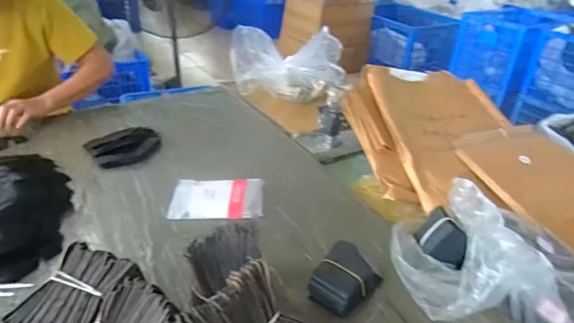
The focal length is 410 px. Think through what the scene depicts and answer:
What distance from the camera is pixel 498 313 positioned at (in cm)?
57.6

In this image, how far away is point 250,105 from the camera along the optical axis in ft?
3.952

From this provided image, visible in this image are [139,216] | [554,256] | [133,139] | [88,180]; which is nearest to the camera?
[554,256]

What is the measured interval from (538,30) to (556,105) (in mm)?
428

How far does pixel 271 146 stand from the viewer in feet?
3.247

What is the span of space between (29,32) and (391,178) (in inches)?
37.61

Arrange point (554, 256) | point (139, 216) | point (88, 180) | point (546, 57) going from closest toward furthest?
1. point (554, 256)
2. point (139, 216)
3. point (88, 180)
4. point (546, 57)

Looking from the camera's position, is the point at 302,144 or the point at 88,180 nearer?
the point at 88,180

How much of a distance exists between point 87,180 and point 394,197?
0.637 metres

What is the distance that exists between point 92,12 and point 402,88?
1921mm

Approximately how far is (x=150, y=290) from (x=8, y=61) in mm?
846

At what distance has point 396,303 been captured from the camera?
60.3cm

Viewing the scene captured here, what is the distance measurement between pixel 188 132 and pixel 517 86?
2087mm

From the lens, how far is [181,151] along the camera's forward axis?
3.168ft

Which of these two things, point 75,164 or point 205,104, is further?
point 205,104

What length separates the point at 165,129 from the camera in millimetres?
1031

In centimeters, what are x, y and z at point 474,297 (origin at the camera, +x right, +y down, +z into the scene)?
(22.7, 16.5, 49.1)

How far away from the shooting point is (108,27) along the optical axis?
2236mm

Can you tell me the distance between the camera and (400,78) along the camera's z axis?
103.4 centimetres

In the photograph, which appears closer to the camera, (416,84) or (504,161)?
(504,161)

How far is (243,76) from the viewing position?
1.212 metres

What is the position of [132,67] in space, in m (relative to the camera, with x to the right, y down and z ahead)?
(-0.850, -0.515, 2.231)

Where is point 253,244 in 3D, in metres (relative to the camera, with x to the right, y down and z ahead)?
(-0.046, 0.113, 0.554)
